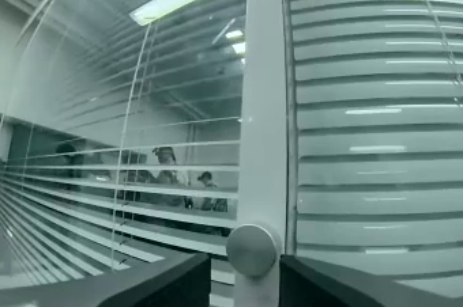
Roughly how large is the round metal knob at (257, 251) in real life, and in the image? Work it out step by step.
True size ≈ 2.9 cm
Opposite edges: (226, 251), (277, 251)
Apparent size = 277 - 226 = 51 px
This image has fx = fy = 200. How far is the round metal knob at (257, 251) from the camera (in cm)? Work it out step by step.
Distance = focal length × true size / apparent size = 200 × 2.9 / 51 = 11.4 cm
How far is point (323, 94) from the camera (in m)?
0.158
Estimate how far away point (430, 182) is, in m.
0.120
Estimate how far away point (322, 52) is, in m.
0.164
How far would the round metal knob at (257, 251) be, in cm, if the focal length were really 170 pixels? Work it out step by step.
Distance = focal length × true size / apparent size = 170 × 2.9 / 51 = 9.7 cm
